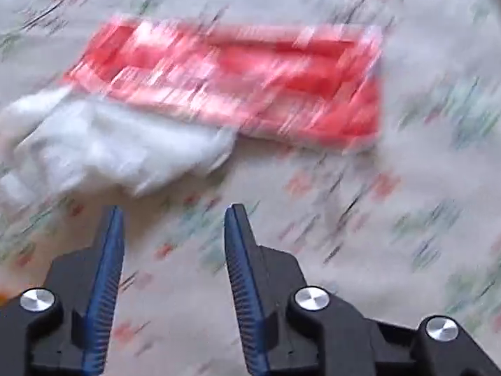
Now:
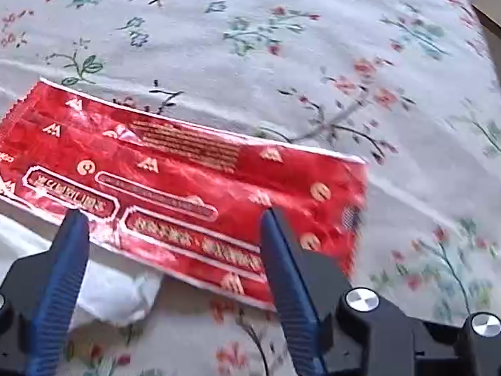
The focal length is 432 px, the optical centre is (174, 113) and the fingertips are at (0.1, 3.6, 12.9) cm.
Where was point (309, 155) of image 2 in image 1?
[333, 35]
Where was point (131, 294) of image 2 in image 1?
[213, 144]
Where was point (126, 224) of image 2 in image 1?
[202, 97]
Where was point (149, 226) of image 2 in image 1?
[219, 96]
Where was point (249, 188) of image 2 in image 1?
[290, 63]
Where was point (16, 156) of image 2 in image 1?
[104, 68]
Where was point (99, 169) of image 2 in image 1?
[173, 65]
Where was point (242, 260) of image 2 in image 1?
[296, 109]
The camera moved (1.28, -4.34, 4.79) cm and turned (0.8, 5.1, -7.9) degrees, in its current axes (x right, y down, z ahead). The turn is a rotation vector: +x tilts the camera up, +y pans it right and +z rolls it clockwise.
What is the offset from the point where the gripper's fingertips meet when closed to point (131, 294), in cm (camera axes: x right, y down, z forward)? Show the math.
In image 1: (213, 144)
Lens distortion: too large to triangulate
Depth by eye ≈ 13.4 cm
Right of the camera ≈ -1.5 cm
Down from the camera ≈ 6.0 cm
From the fingertips = (right, down, depth) - fingertips = (-1.5, 6.0, 13.4) - (0.1, 3.6, 12.9) = (-1.6, 2.4, 0.5) cm
Between the fingers? no
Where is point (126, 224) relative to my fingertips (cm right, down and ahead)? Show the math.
In image 1: (202, 97)
Lens distortion: small
Without the rotation = (202, 97) rotated by (-0.8, -5.1, 7.9) degrees = (165, 104)
Disparity in y = 104 - 224 = -120 px
Pixels from centre = 104 - 113 = -9 px
Depth = (focal length * move down - pixels from centre * move ahead) / disparity = (432 * (-4.34) - (-9) * 4.79) / (-120) = (-1874.88 - (-43.11)) / (-120) = -1831.77 / (-120) = 15.3 cm
Right of the camera = (x - centre x) * depth / focal length = (126 - 174) * 15.3 / 432 = -1.7 cm
Down from the camera = (y - centre y) * depth / focal length = (224 - 113) * 15.3 / 432 = 3.9 cm
From the fingertips = (right, down, depth) - fingertips = (-1.7, 3.9, 15.3) - (0.1, 3.6, 12.9) = (-1.8, 0.3, 2.4) cm
Between the fingers? no
